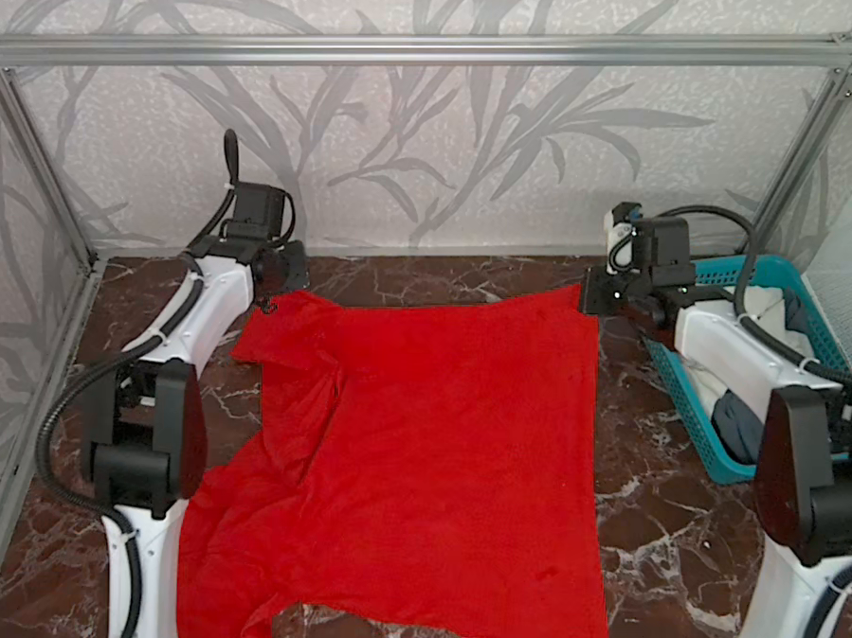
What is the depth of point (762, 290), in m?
1.057
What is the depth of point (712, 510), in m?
0.938
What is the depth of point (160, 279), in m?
1.218
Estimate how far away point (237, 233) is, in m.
0.828
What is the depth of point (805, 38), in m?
0.965
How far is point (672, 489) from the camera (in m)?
0.961
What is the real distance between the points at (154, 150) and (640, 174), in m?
0.801
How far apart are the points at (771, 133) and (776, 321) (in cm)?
31.6
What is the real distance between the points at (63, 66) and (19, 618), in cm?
74.6
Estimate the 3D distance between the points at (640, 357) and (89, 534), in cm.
84.3
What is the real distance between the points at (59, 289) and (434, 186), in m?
0.678
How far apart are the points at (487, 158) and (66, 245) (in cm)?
74.7
